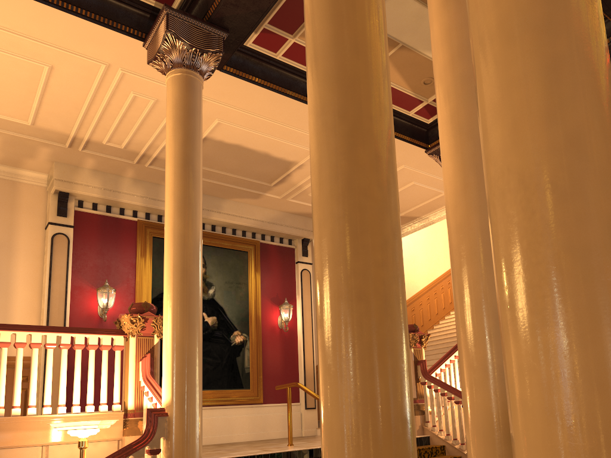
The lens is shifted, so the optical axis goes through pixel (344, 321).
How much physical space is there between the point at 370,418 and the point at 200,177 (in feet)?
13.4

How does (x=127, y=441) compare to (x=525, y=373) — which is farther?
(x=127, y=441)

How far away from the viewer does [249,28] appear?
210 inches

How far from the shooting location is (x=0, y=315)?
8227 millimetres

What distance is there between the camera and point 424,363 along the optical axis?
26.9 ft

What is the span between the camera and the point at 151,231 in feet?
31.8

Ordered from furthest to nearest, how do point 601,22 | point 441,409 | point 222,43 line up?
point 441,409
point 222,43
point 601,22

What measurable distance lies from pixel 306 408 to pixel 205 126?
19.5ft

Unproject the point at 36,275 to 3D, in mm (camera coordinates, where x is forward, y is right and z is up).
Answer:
(8644, -5171, 770)

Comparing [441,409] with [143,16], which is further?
[441,409]

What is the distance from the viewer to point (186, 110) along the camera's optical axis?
508 centimetres

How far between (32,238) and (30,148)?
1.48 metres

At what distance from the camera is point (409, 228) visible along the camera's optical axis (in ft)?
41.1

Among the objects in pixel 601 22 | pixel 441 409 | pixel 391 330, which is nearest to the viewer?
pixel 601 22

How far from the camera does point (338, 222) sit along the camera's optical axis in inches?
75.0

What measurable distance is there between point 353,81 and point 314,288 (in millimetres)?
10198

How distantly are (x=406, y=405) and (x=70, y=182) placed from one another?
344 inches

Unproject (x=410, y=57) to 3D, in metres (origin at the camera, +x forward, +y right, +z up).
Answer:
(6.40, 0.74, 3.25)

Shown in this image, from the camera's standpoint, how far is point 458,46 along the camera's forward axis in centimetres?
261

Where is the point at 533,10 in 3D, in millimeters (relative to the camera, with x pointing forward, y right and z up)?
(1315, 464, 789)

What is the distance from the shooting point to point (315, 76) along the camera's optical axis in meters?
2.06

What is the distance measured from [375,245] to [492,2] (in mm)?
810

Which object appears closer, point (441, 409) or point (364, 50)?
point (364, 50)
